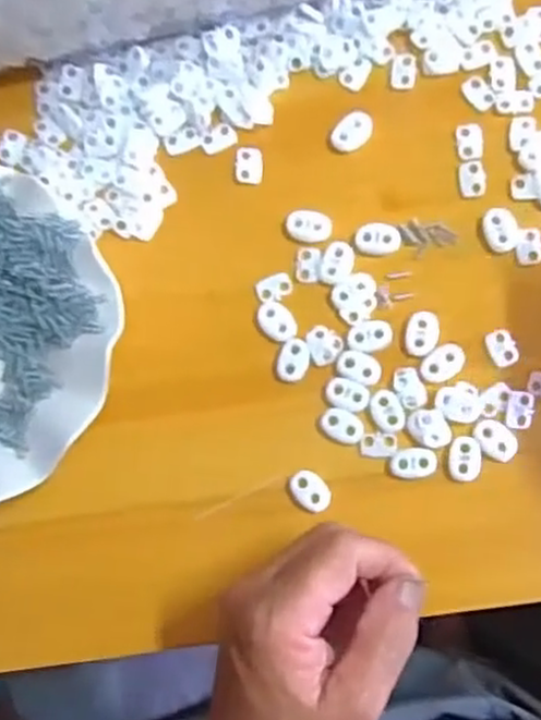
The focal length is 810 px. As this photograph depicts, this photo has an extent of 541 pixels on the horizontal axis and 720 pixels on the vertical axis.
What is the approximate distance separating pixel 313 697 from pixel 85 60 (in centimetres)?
35.5

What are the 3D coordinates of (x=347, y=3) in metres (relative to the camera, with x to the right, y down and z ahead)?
(0.042, -0.183, 0.458)

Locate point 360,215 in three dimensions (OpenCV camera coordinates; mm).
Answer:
(48, -73, 437)

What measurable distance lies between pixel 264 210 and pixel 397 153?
7.6 cm

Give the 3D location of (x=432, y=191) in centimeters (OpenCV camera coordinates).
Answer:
(8.5, -8.5, 43.4)

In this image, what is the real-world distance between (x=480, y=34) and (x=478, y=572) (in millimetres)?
280

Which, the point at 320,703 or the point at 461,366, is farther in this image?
the point at 461,366

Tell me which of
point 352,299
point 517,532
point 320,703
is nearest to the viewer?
point 320,703

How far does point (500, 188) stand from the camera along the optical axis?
0.429 m

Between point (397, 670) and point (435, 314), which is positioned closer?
point (397, 670)

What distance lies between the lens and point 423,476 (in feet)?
1.302

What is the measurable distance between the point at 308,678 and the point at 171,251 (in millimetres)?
238

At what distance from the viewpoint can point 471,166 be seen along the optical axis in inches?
17.06

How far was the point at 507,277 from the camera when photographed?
1.377ft

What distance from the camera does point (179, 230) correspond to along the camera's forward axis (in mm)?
449

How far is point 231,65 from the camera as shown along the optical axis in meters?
0.460

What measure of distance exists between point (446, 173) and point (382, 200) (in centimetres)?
3.6

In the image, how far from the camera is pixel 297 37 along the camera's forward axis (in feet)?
1.505

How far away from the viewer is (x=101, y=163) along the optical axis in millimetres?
458

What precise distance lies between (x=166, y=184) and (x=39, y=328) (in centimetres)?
10.2

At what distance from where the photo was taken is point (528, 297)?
1.365 ft

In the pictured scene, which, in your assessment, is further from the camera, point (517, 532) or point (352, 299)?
point (352, 299)

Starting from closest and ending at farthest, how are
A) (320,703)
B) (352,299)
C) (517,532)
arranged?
(320,703), (517,532), (352,299)
